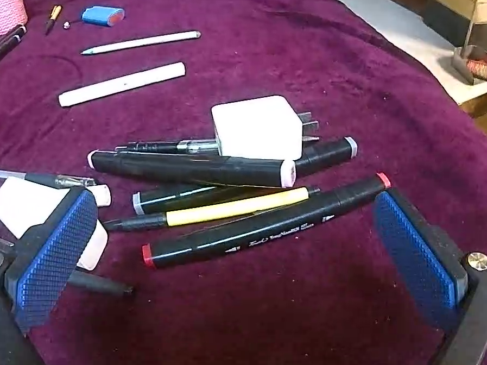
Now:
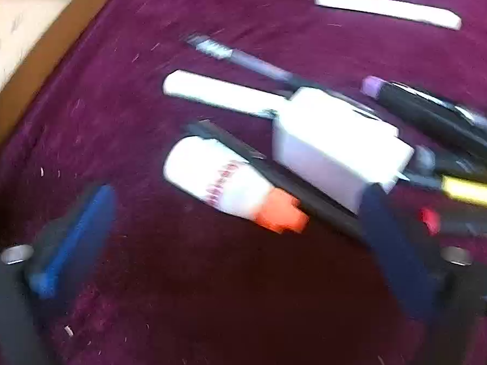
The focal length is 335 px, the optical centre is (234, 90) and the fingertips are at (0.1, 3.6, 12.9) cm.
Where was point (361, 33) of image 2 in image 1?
[95, 117]
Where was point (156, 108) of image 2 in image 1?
out of view
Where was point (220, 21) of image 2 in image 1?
out of view
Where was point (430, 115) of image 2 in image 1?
[133, 164]
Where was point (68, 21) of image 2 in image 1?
out of view
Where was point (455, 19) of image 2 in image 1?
[183, 66]
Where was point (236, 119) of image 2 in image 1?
out of view
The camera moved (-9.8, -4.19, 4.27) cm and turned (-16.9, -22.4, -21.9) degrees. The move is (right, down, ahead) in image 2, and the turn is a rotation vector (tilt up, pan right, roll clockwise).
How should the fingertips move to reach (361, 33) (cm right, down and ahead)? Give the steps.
In image 1: (95, 117)
Lens distortion: too large to triangulate
Estimated depth ≈ 25.0 cm
Right of the camera ≈ 10.1 cm
Down from the camera ≈ -4.5 cm
Offset = (right, down, depth) - fingertips = (10.1, -4.5, 25.0) - (0.1, 3.6, 12.9) = (10.0, -8.1, 12.1) cm
Between the fingers? no
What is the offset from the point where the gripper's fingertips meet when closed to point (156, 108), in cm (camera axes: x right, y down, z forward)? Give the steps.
In image 1: out of view, so can't triangulate
Estimated depth ≈ 21.5 cm
Right of the camera = (x - centre x) · depth / focal length = (156 - 234) · 21.5 / 335 = -5.0 cm
Down from the camera = (y - centre y) · depth / focal length = (108 - 90) · 21.5 / 335 = 1.2 cm
Offset = (right, down, depth) - fingertips = (-5.0, 1.2, 21.5) - (0.1, 3.6, 12.9) = (-5.1, -2.4, 8.6) cm
Between the fingers? no
